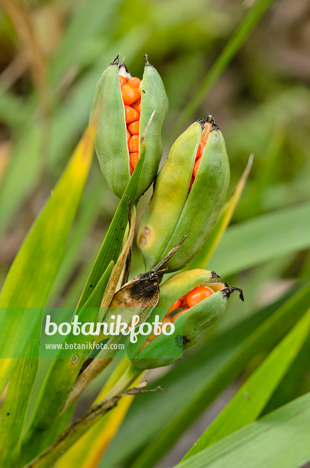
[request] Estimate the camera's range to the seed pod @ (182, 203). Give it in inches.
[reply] The seed pod @ (182, 203) is at a depth of 5.7 inches.
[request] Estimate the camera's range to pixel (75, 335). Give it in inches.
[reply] Pixel (75, 335) is at a depth of 5.7 inches.
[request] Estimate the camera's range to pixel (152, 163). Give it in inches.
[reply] Pixel (152, 163) is at a depth of 5.8 inches.
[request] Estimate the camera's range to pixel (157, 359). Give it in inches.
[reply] Pixel (157, 359) is at a depth of 5.8 inches.
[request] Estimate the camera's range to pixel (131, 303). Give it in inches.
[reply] Pixel (131, 303) is at a depth of 5.5 inches.
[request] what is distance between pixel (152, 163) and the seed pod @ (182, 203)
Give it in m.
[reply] The actual distance between pixel (152, 163) and the seed pod @ (182, 203) is close to 0.015 meters.
